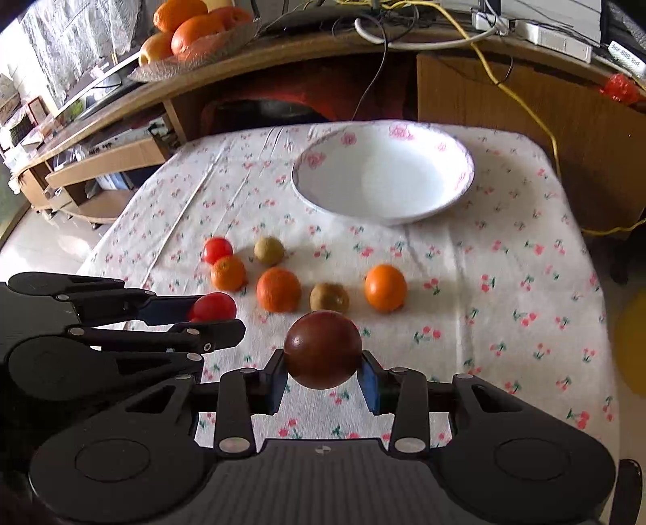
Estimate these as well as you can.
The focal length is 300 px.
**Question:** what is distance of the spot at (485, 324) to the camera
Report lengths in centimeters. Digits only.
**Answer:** 19.3

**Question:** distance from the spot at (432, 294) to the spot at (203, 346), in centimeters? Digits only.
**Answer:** 16.4

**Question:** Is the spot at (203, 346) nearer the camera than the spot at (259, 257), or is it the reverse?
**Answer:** spot at (203, 346)

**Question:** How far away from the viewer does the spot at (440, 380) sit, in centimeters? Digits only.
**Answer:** 18.0

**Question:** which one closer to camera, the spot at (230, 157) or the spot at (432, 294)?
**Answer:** spot at (432, 294)

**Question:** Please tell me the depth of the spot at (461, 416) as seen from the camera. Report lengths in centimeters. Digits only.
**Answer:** 7.1

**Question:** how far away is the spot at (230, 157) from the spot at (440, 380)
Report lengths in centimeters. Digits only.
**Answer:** 39.1

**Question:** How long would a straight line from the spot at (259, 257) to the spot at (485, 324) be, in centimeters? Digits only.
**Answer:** 19.1

